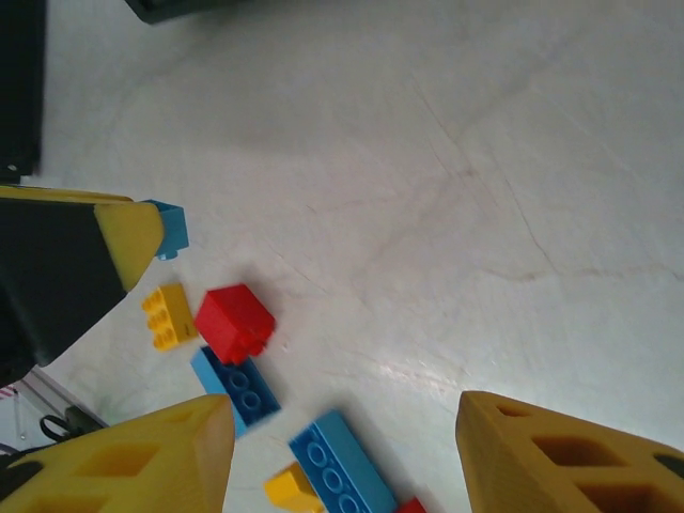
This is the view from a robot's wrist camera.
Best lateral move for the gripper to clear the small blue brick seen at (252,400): right.
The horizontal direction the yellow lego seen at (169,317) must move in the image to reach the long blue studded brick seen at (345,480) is right.
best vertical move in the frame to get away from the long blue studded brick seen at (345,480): up
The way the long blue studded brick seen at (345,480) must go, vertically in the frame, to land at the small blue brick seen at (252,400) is up.
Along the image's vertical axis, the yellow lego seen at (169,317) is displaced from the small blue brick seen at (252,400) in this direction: up.
